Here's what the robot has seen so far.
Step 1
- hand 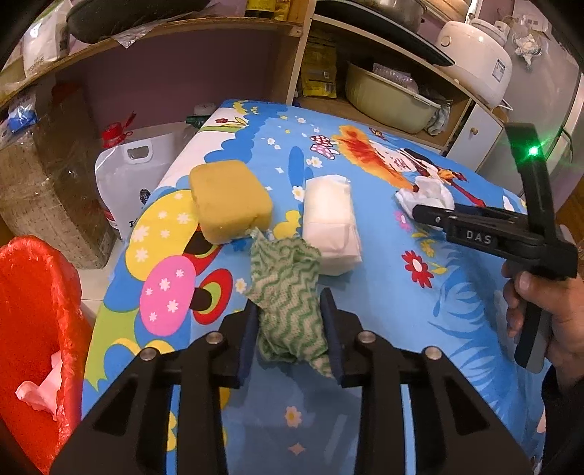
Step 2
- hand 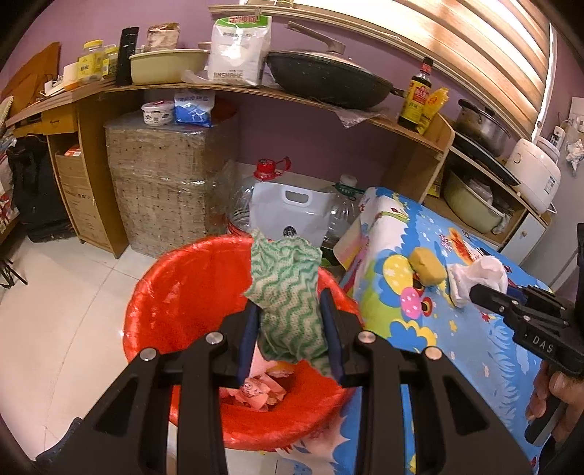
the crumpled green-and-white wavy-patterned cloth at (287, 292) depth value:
4 in.
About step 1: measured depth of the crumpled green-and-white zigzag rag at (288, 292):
4 in.
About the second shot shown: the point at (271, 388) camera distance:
13 in.
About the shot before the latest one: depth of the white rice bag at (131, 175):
17 in.
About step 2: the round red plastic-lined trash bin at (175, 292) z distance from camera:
10 in.
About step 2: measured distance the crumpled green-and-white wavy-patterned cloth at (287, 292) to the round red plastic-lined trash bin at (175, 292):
9 in.
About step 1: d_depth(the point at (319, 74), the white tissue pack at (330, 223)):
12 in.
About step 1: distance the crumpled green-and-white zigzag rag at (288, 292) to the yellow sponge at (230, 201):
3 in.
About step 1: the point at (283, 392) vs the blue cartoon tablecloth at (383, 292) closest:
The point at (283, 392).
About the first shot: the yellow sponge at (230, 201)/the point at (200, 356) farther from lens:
The yellow sponge at (230, 201).
